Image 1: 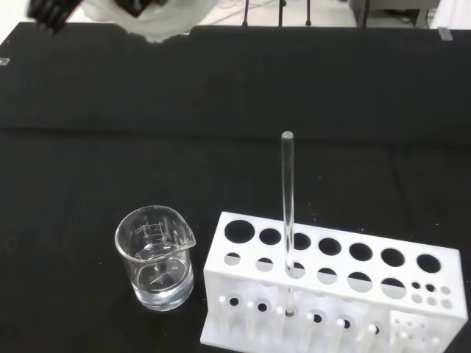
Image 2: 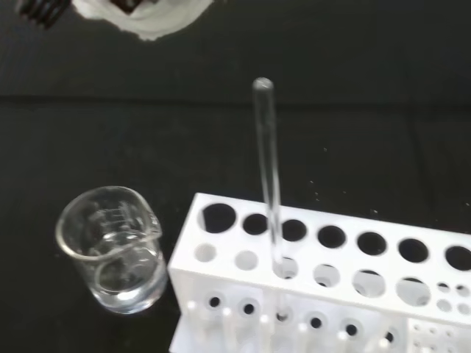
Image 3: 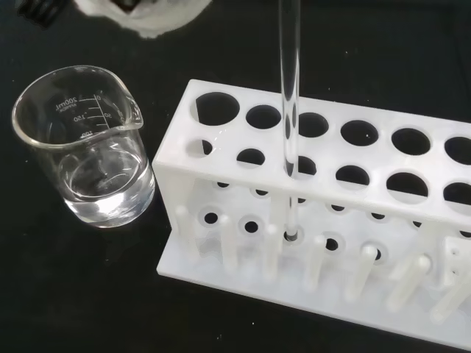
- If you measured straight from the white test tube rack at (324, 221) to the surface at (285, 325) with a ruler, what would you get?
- Straight line: 3.1 inches.
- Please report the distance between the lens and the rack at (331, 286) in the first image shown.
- About 15.5 inches.
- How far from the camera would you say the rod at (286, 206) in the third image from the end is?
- I'd say 13.2 inches.
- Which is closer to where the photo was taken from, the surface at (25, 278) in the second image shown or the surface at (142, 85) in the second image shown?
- It looks like the surface at (25, 278) in the second image shown is nearer.
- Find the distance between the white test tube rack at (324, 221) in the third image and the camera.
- The depth is 12.6 inches.
